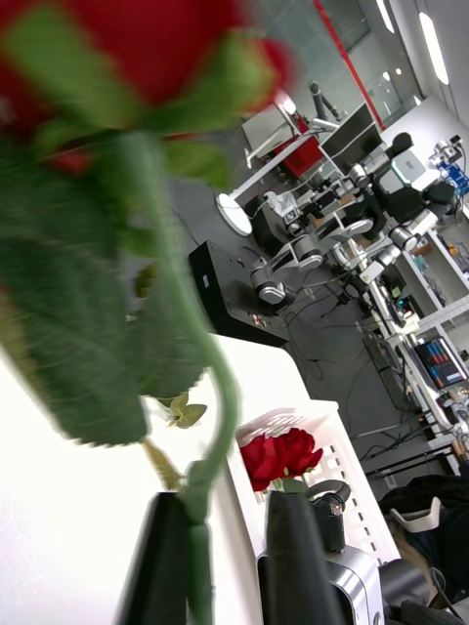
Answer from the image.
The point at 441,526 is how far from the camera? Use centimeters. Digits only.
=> 152.4
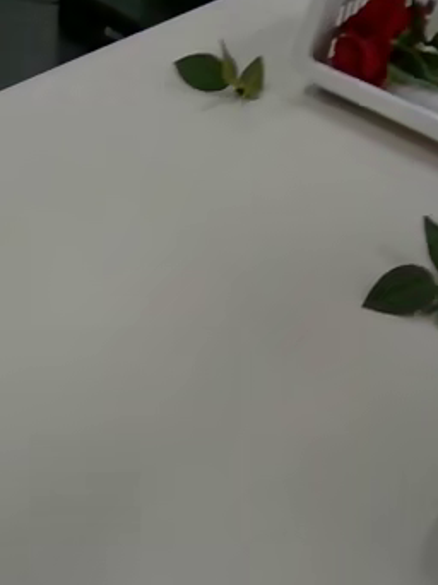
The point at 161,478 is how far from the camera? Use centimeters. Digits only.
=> 39.9
